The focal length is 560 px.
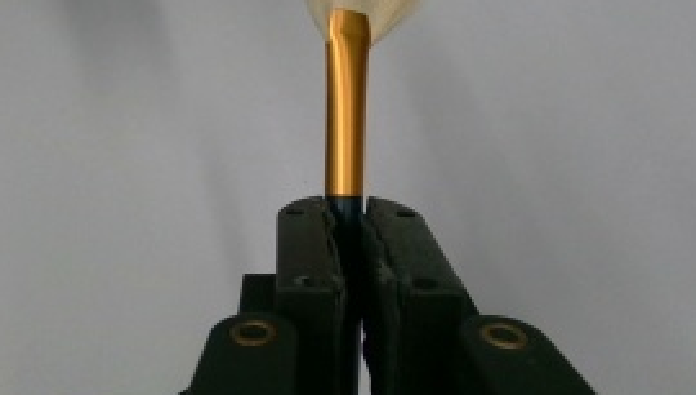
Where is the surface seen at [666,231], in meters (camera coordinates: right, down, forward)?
(0.101, 0.011, 0.191)

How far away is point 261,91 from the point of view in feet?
0.691

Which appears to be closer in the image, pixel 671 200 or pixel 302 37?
pixel 671 200

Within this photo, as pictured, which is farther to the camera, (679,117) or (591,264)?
(679,117)

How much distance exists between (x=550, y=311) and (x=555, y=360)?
0.121 m

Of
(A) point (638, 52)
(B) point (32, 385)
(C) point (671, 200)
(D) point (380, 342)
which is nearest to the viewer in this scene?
(D) point (380, 342)

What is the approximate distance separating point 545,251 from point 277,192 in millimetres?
90

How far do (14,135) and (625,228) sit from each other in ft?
0.724

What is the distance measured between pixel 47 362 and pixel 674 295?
19.9 cm

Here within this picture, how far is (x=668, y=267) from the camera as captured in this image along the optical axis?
186 mm

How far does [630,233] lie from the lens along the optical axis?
0.190 metres

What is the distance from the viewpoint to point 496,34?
0.220 m

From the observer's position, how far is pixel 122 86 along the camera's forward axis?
8.34 inches

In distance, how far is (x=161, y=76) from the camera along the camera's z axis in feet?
0.700

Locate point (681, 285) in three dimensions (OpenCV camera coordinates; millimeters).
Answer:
(102, 27, 184)

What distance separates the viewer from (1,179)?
196 millimetres

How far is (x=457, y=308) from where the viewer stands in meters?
0.074

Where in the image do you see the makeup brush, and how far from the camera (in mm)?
[349,86], 90 mm
